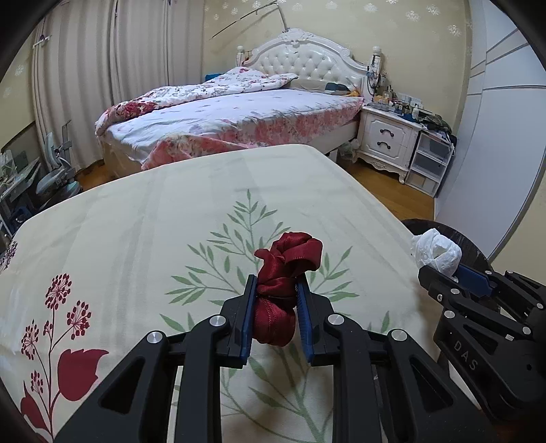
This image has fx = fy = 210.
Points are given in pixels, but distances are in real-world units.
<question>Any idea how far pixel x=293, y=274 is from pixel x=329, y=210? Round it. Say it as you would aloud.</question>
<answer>Fifteen centimetres</answer>
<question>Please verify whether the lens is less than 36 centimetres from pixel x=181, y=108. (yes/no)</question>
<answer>No</answer>
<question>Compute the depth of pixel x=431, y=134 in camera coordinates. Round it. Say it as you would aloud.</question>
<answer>One hundred eighteen centimetres</answer>
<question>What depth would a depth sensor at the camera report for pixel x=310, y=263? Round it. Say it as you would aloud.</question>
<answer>Eleven centimetres</answer>
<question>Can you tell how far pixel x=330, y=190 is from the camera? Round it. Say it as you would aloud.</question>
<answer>Twenty-eight centimetres</answer>
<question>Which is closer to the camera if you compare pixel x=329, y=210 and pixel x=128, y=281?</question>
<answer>Pixel x=128, y=281</answer>
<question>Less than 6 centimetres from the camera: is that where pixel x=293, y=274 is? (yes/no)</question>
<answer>No</answer>
